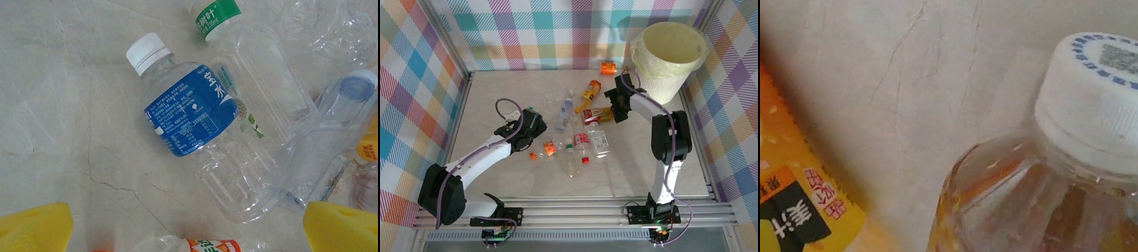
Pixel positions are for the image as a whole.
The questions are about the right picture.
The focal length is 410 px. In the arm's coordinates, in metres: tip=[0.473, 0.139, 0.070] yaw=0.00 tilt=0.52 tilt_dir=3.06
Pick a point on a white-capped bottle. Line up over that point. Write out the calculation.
White-capped bottle: at (1063, 250)
Going straight down, the gripper lands at: (980, 239)
Error right in the image ≈ 0.018 m
Error up in the image ≈ 0.003 m
Image right, in the arm's axes = (cos(yaw), sin(yaw)) = (cos(0.00), sin(0.00)) = (1.000, 0.000)
Image up, in the arm's axes = (-sin(yaw), cos(yaw)) = (0.000, 1.000)
Move = error right × image right + error up × image up = 0.018 × (1.000, 0.000) + 0.003 × (0.000, 1.000) = (0.018, 0.003) m
New position = tip + move = (0.473, 0.139) + (0.018, 0.003) = (0.491, 0.142) m
Distance to move = √(0.018² + 0.003²) = 0.018 m
Already lined up (within 0.02 m)? 0.018 < 0.02, so yes
